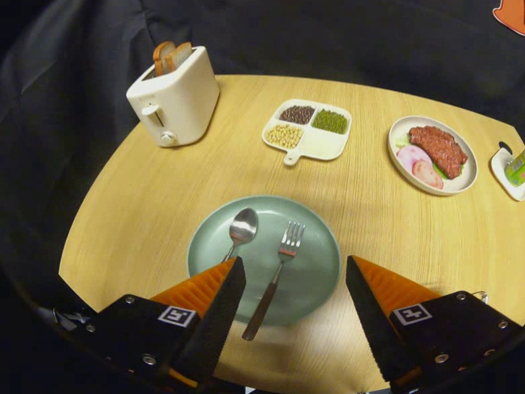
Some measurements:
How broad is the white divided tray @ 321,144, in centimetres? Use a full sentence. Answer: Edge to edge, the white divided tray @ 321,144 spans 16.6 cm.
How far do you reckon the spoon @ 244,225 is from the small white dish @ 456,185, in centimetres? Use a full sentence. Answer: As the crow flies, the spoon @ 244,225 to the small white dish @ 456,185 is 37.6 cm.
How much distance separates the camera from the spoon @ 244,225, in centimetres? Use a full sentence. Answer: Looking through the camera, the spoon @ 244,225 is about 29.3 cm away.
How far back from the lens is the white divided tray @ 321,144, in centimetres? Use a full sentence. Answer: From the viewpoint of this photo, the white divided tray @ 321,144 is 40.4 cm away.
